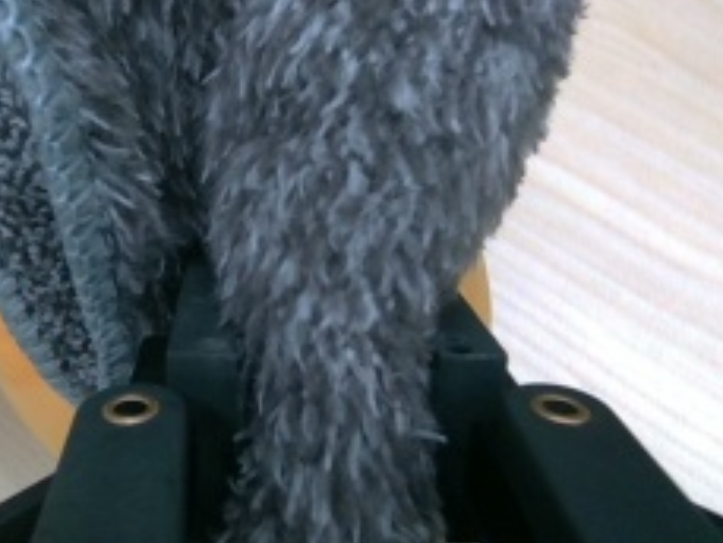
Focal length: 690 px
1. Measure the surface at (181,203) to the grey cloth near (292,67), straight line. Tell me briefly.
The straight-line distance between the surface at (181,203) and the grey cloth near (292,67) is 2.6 cm.
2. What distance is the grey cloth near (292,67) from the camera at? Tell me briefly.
In camera coordinates, the grey cloth near (292,67) has a depth of 7.4 cm.
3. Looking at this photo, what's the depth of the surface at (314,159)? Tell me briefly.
The range from the camera to the surface at (314,159) is 7.4 cm.
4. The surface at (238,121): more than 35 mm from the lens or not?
Yes.
